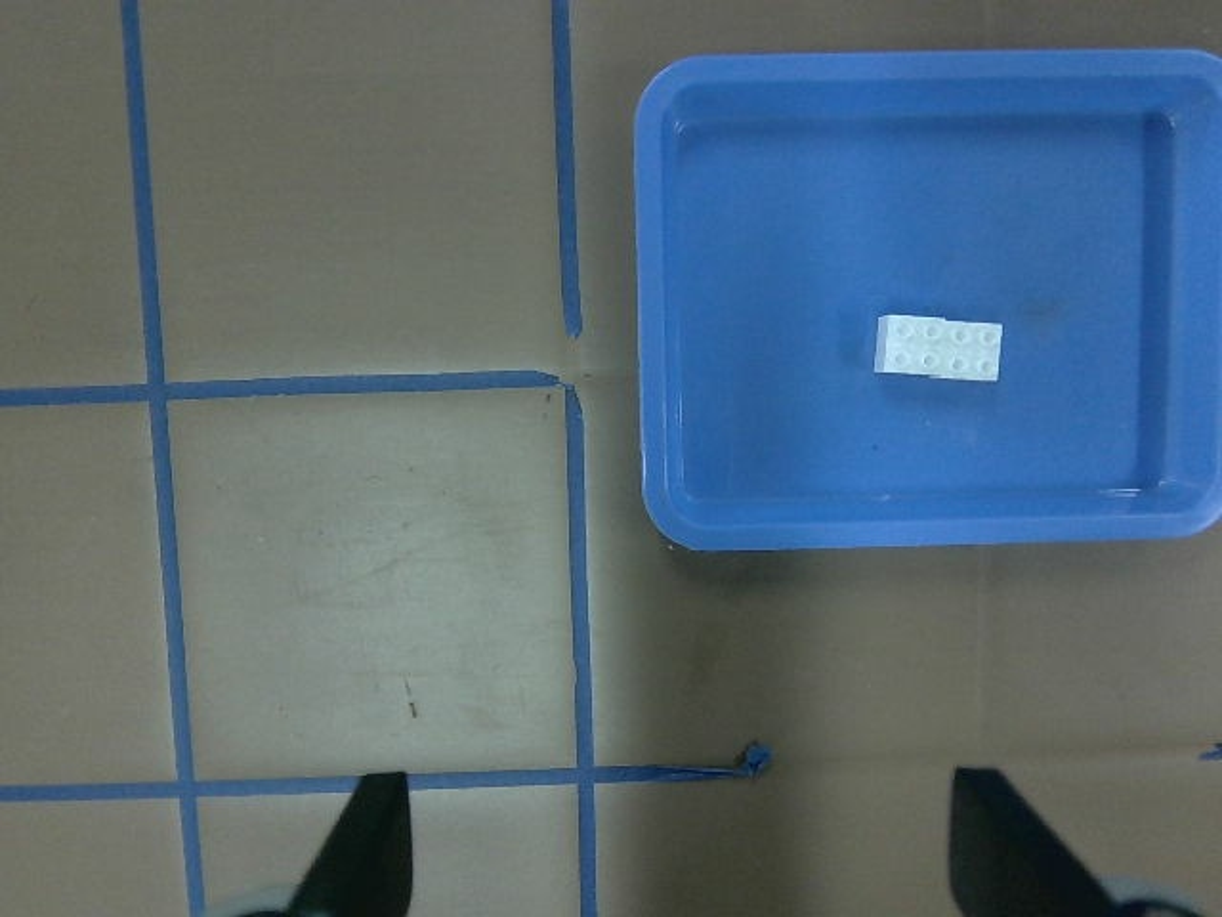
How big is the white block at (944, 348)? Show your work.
True span ≈ 6.8 cm
Edge pixels: (876, 341), (999, 354)
Span in the image = √((999 - 876)² + (354 - 341)²) = 124 px
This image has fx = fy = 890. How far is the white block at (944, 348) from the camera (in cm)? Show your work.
Distance from the camera = focal length · true span / span in the image = 890 · 6.8 / 124 = 48.8 cm
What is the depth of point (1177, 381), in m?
0.510
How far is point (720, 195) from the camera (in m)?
0.502
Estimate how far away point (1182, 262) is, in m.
0.505
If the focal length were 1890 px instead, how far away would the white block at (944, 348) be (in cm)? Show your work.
Distance from the camera = focal length · true span / span in the image = 1890 · 6.8 / 124 = 103.6 cm
